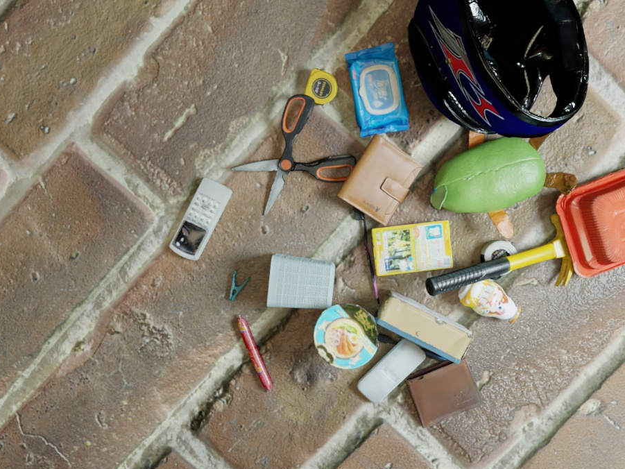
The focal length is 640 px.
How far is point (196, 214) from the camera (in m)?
1.143
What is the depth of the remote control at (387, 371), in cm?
116.0
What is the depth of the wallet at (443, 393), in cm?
116.2
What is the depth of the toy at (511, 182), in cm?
111.2
